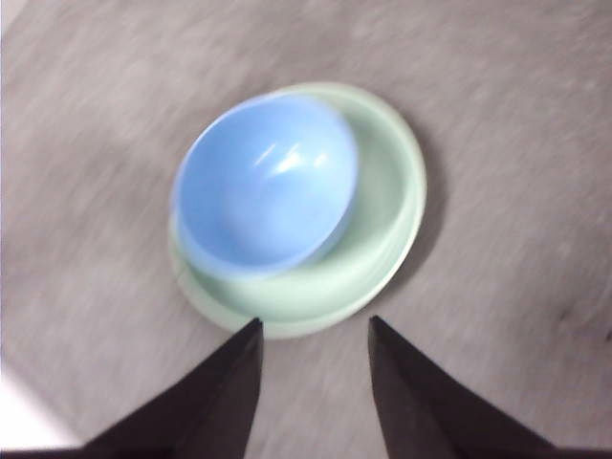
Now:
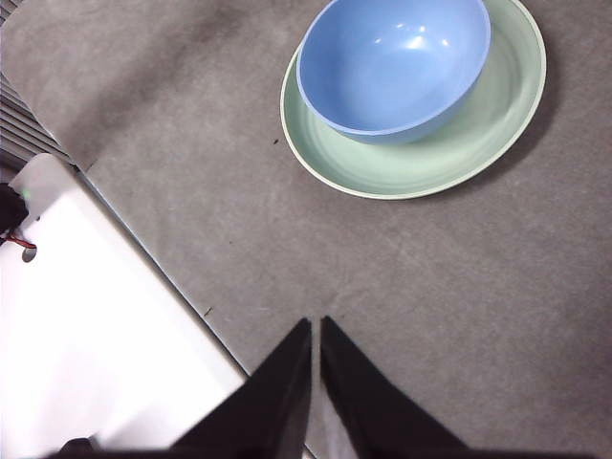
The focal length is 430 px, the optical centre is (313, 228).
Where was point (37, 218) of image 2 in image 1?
out of view
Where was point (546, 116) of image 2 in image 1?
[436, 214]
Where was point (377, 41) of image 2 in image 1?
[256, 166]
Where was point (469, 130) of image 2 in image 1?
[364, 243]
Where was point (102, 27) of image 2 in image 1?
out of view
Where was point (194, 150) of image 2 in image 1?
[95, 302]
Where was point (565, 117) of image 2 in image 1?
[454, 213]
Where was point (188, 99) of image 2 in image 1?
[84, 246]
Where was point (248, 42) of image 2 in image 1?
[138, 176]
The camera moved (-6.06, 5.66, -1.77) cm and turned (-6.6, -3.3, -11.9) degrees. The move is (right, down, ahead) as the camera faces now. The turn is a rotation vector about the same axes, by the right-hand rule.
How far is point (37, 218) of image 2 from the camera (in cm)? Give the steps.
Match in image 1: out of view, so can't triangulate
Estimated depth ~ 45.3 cm
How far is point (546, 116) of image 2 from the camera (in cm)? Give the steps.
Match in image 1: (436, 214)
Lens distortion: small
Corrected for the turn = (436, 214) rotated by (6.6, 3.3, 11.9) degrees = (470, 193)
Disparity in y = 193 - 116 = 77 px
Pixels from centre = 193 - 228 = -35 px
Depth = (focal length * move down - pixels from centre * move ahead) / disparity = (430 * 5.66 - (-35) * (-1.77)) / 77 = (2433.8 - 61.95) / 77 = 2371.85 / 77 = 30.8 cm
